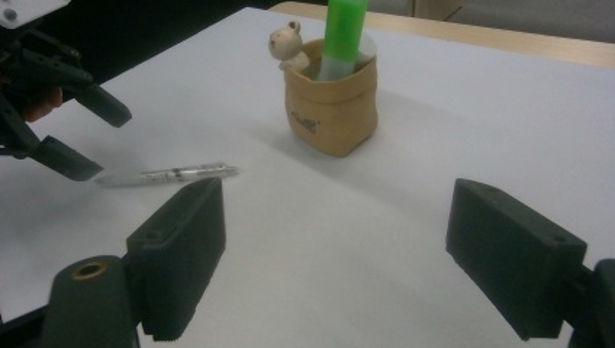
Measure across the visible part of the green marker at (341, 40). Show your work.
Real size ≈ 2.4 cm
Endpoints: (325, 38), (360, 43)
Apparent size = √((360 - 325)² + (43 - 38)²) = 35 px
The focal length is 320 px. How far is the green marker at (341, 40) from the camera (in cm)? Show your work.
Depth = focal length × real size / apparent size = 320 × 2.4 / 35 = 21.9 cm
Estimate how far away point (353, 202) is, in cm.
24.6
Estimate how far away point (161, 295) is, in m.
0.07
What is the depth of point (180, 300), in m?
0.07
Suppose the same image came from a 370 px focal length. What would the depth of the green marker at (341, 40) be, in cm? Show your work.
Depth = focal length × real size / apparent size = 370 × 2.4 / 35 = 25.4 cm
